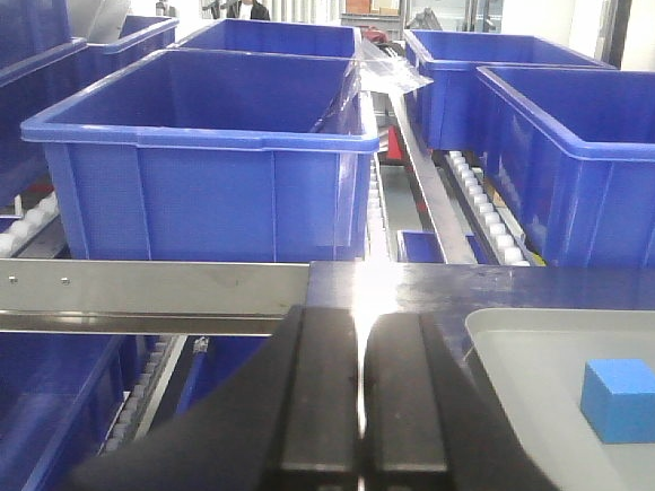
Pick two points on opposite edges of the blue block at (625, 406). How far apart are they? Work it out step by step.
True size ≈ 4.8 cm
Edges: (625, 359), (625, 441)
Size in pixels = 441 − 359 = 82 px
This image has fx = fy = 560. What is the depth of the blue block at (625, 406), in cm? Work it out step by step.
Distance = focal length × true size ÷ size in pixels = 560 × 4.8 ÷ 82 = 32.8 cm
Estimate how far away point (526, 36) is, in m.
1.341
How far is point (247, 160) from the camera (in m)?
0.555
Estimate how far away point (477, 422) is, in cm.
8.2
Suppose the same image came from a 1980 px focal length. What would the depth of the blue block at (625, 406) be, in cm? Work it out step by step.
Distance = focal length × true size ÷ size in pixels = 1980 × 4.8 ÷ 82 = 115.9 cm
